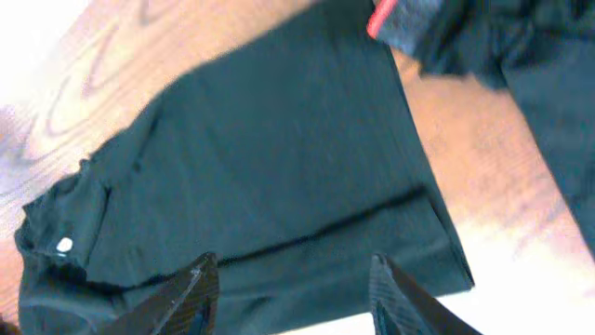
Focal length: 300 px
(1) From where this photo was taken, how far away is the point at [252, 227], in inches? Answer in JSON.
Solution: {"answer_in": 13.1}
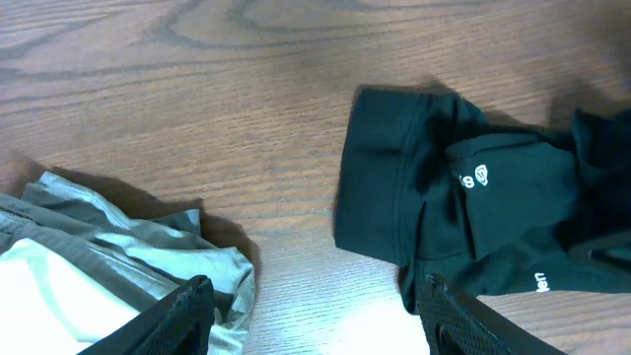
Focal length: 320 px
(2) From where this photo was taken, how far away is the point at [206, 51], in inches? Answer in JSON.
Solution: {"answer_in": 14.1}
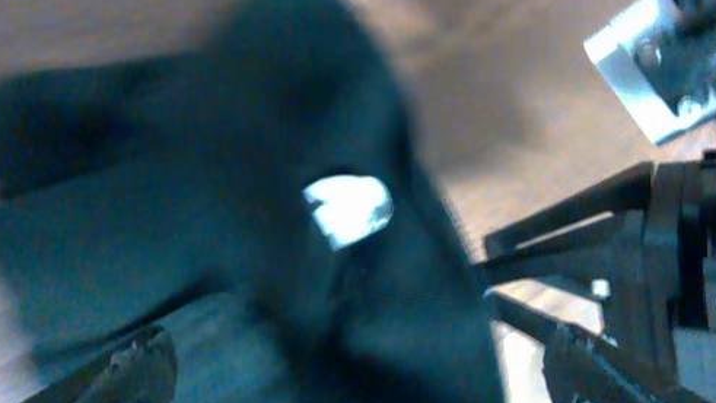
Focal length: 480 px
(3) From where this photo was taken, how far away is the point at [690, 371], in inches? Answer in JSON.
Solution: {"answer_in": 5.2}
